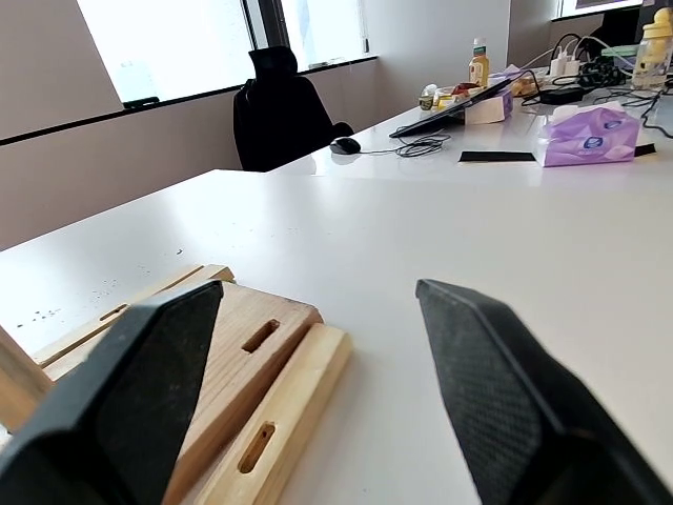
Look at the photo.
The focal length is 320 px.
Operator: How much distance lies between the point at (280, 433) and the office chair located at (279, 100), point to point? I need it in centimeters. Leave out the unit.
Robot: 164.7
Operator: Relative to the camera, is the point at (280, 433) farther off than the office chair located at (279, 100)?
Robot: Nope
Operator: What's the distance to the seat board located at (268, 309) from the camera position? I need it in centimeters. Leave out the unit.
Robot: 29.9
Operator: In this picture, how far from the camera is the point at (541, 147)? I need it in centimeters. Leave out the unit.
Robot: 53.0
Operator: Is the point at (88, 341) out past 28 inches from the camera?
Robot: Nope
